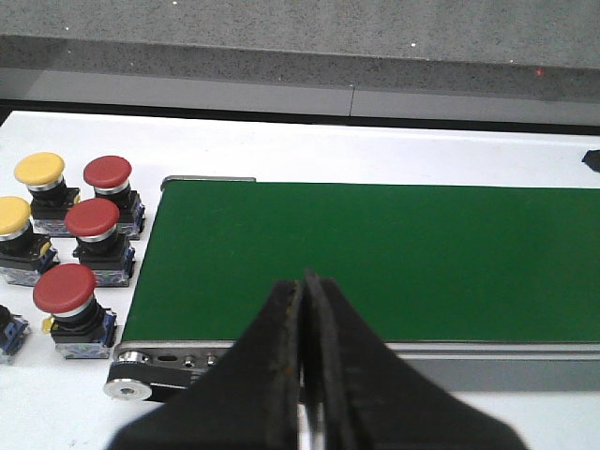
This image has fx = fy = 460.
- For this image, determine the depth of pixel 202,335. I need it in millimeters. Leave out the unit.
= 291
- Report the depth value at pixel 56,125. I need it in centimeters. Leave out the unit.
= 54.5
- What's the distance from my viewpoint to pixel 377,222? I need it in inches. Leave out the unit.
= 14.5
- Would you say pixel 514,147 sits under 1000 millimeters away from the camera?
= yes
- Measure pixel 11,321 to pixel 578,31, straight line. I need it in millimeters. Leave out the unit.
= 687
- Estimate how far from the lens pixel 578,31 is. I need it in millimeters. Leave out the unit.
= 588
